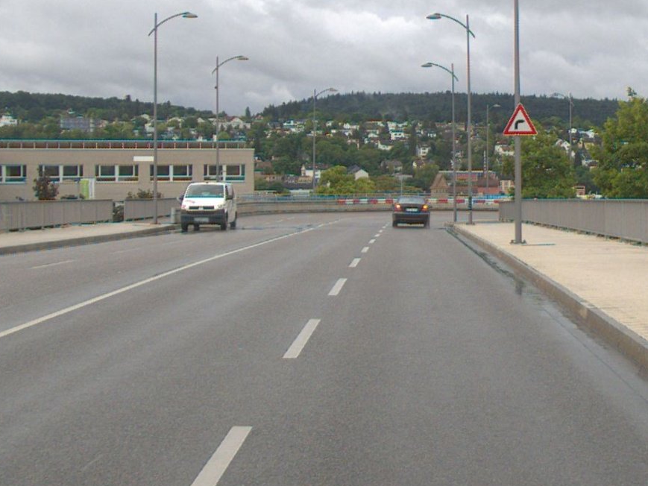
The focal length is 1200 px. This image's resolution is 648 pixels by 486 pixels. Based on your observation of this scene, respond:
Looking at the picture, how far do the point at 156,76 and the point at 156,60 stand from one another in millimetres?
663

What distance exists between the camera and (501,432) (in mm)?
7229

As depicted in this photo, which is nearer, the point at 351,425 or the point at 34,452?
the point at 34,452

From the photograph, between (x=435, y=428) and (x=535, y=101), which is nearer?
(x=435, y=428)

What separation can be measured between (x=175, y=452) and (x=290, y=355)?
3678 mm

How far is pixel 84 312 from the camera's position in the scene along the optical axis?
14.1m

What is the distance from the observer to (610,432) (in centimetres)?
718

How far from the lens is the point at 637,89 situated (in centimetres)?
5406

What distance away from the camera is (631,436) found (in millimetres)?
7093

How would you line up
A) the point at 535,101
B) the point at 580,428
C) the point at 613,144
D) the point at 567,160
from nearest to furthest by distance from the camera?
the point at 580,428 → the point at 535,101 → the point at 613,144 → the point at 567,160

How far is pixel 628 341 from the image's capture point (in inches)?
433

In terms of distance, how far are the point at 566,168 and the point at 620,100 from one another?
10.2 m

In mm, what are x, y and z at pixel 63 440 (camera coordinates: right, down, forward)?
(-1490, 1076, 7192)

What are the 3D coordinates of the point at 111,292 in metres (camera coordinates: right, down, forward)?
(-2.88, 0.63, 16.84)

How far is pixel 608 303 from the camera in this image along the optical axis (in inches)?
525

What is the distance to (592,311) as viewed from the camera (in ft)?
43.7

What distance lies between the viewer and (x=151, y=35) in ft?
170

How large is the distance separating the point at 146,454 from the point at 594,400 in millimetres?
3125

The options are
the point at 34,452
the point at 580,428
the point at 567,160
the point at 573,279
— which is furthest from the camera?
the point at 567,160

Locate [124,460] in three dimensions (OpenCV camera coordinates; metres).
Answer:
(-1.05, 1.10, 6.61)

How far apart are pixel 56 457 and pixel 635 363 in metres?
5.13

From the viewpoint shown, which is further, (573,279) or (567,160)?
(567,160)

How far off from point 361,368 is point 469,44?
42451 mm
